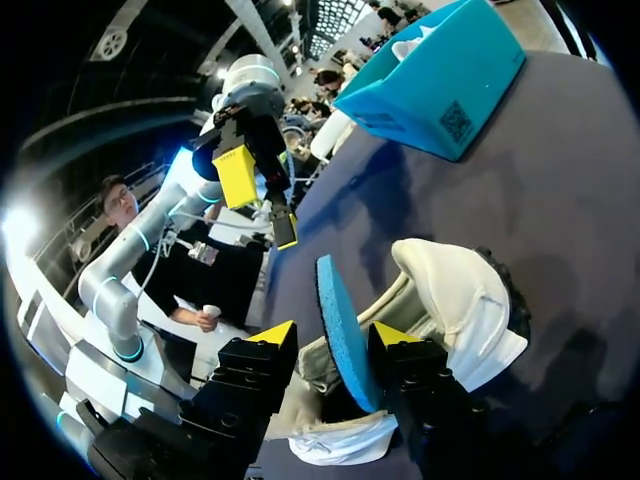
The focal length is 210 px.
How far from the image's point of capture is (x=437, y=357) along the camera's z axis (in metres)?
0.07

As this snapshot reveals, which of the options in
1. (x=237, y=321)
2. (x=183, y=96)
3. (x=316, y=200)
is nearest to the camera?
(x=316, y=200)

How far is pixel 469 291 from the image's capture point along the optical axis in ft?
0.25

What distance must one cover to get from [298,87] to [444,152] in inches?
284.59

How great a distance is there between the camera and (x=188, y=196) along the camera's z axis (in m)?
0.55

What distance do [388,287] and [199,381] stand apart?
2781 mm

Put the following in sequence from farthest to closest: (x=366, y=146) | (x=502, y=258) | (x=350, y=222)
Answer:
(x=366, y=146) > (x=350, y=222) > (x=502, y=258)

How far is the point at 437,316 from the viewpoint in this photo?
0.07m

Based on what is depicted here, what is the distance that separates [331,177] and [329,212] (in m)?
0.18

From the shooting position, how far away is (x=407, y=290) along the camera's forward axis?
0.12 m

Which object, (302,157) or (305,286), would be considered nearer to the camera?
(305,286)

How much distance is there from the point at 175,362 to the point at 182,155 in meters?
2.30

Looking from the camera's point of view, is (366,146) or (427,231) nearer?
(427,231)

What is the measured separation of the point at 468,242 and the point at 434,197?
0.288 feet

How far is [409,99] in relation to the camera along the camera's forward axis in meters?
0.18

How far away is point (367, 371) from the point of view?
0.09 meters

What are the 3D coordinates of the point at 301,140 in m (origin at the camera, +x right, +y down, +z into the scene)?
(-0.499, -1.612, 2.908)

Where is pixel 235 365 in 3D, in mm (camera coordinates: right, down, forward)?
(-43, 53, 75)

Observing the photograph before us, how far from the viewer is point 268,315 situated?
606 millimetres

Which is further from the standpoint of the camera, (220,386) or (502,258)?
(502,258)

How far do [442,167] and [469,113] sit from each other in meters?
0.09

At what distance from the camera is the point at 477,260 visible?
8.6 centimetres

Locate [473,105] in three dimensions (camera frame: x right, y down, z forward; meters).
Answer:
(0.180, -0.181, 0.181)
